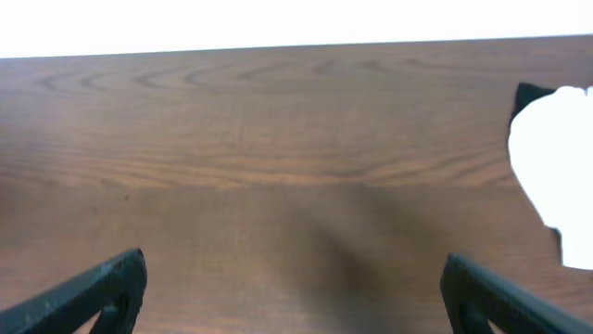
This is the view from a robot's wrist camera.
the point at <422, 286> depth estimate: 288 mm
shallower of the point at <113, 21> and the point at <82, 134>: the point at <82, 134>
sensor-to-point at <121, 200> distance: 378 mm
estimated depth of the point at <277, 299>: 289 mm
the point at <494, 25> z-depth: 535 mm
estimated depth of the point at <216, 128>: 453 mm
